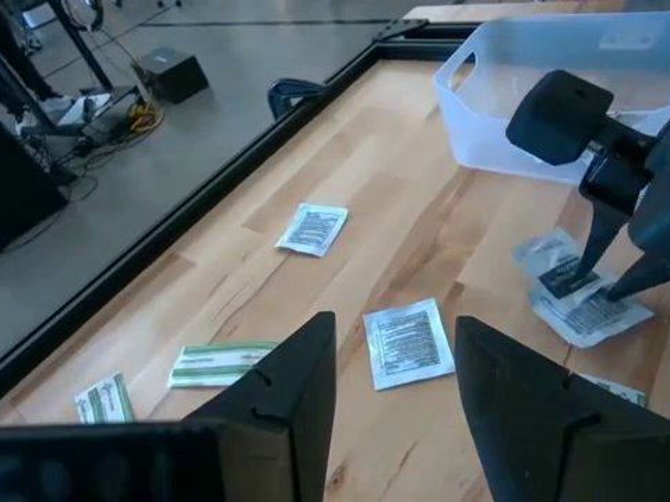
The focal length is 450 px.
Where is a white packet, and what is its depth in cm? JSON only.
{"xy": [406, 339], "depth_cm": 29.8}
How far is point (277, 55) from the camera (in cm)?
311.4
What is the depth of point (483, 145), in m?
0.382
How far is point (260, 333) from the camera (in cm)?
33.5
